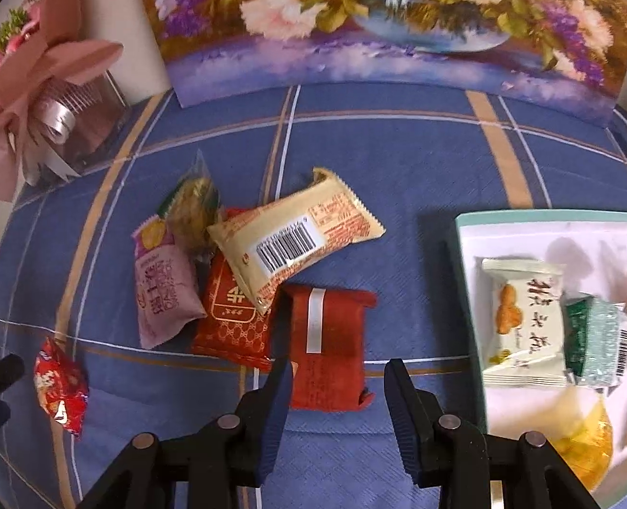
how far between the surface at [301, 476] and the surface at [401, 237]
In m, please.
0.176 m
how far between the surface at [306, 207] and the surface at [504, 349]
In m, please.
0.147 m
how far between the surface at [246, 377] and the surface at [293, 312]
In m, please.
0.058 m
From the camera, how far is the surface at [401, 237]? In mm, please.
204 mm
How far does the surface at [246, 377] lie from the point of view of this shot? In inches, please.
7.0 in
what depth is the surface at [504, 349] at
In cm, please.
14.0 cm
